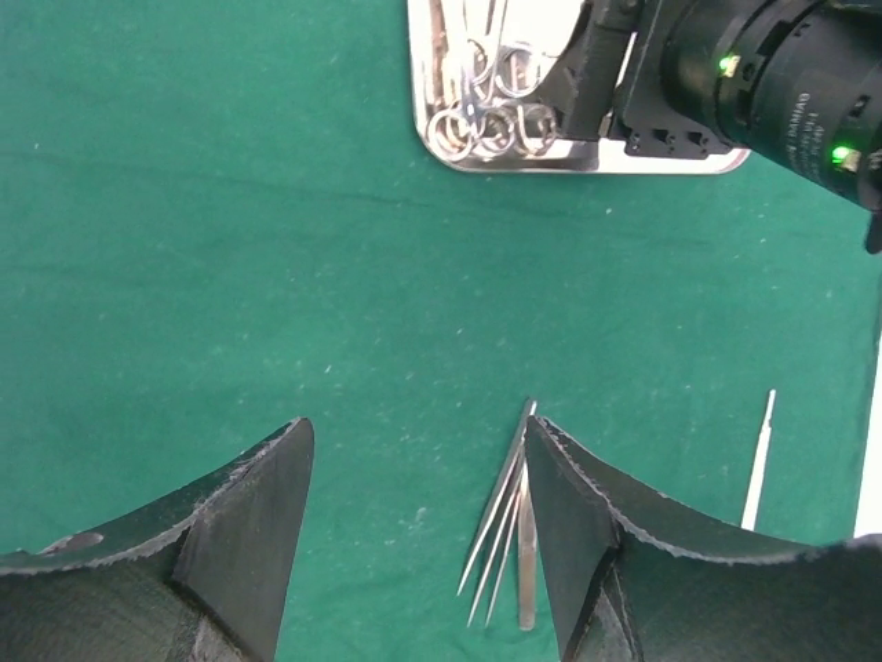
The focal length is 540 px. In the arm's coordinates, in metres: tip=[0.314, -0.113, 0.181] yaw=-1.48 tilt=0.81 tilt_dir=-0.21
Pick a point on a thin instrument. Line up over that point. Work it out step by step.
Thin instrument: at (760, 462)
Spot straight below the gripper: (345, 355)
Gap right in the picture ≈ 0.319 m
Gap up in the picture ≈ -0.094 m
Picture right, in the arm's axes = (cos(yaw), sin(yaw)) = (cos(-1.48), sin(-1.48)) = (0.091, -0.996)
Picture up, in the arm's axes = (-sin(yaw), cos(yaw)) = (0.996, 0.091)
Move = gap right × picture right + gap up × picture up = 0.319 × (0.091, -0.996) + (-0.094) × (0.996, 0.091) = (-0.065, -0.326) m
Goal = tip + move = (0.314, -0.113) + (-0.065, -0.326) = (0.249, -0.439) m
Distance to move = √((-0.065)² + (-0.326)²) = 0.332 m
Lined up already (within 0.02 m)? 0.332 ≥ 0.02, so no
